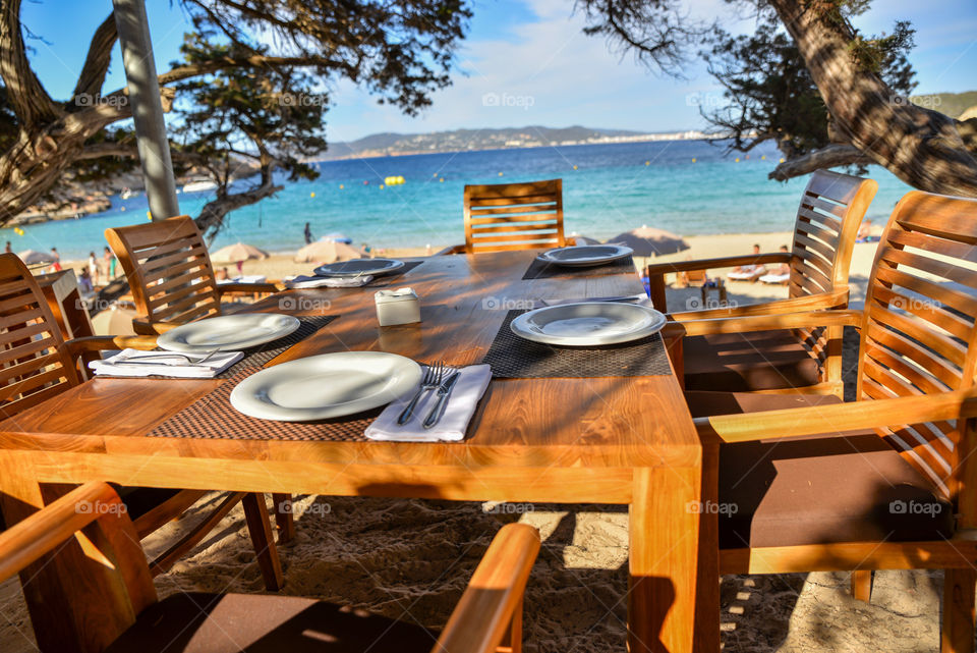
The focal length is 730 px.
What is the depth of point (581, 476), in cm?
89.7
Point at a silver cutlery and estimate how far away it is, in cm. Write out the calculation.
Pixel: (166, 356)
Opposite edges: (107, 362), (219, 352)
Span in pixels = sqrt((219 - 107)**2 + (362 - 352)**2) = 112 px
Actual span ~ 19.8 cm
Distance = focal length * actual span / span in pixels = 730 * 19.8 / 112 = 129.1 cm
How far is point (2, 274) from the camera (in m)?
1.600
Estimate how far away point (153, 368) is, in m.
1.259
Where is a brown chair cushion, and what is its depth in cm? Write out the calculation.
Pixel: (819, 486)
Opposite edges: (720, 461), (952, 517)
Span in pixels = sqrt((952 - 720)**2 + (517 - 461)**2) = 239 px
Actual span ~ 40.1 cm
Distance = focal length * actual span / span in pixels = 730 * 40.1 / 239 = 122.5 cm
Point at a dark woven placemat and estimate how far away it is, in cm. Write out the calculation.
Pixel: (249, 428)
Opposite edges: (152, 430), (365, 428)
Span in pixels = sqrt((365 - 152)**2 + (430 - 428)**2) = 213 px
Actual span ~ 29.5 cm
Distance = focal length * actual span / span in pixels = 730 * 29.5 / 213 = 101.1 cm
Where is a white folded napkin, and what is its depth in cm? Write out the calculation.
Pixel: (170, 364)
Opposite edges: (89, 366), (243, 356)
Span in pixels = sqrt((243 - 89)**2 + (366 - 356)**2) = 154 px
Actual span ~ 26.8 cm
Distance = focal length * actual span / span in pixels = 730 * 26.8 / 154 = 127.0 cm
